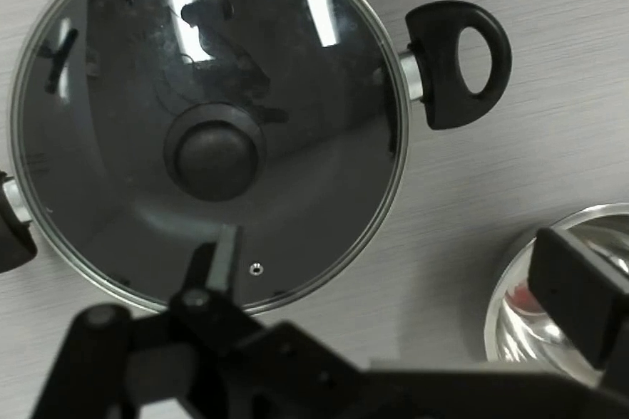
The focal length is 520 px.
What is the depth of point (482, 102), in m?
0.33
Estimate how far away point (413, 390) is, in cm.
9.0
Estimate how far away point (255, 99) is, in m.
0.32
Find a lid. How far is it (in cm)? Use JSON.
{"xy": [209, 115], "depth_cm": 27.8}
